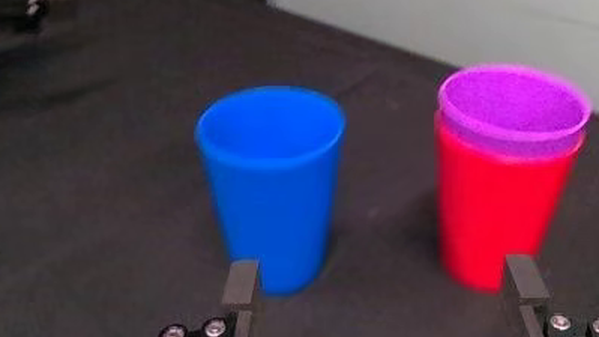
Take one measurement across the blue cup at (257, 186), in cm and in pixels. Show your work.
True size ~ 5.4 cm
Edges: (209, 179), (332, 198)
Size in the image = sqrt((332 - 209)**2 + (198 - 179)**2) = 124 px
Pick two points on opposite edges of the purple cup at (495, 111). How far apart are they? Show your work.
True size ~ 6.4 cm
Edges: (440, 111), (590, 111)
Size in the image = 590 - 440 = 150 px
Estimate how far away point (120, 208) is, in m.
0.332
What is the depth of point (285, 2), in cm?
101.9
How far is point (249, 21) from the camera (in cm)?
58.2
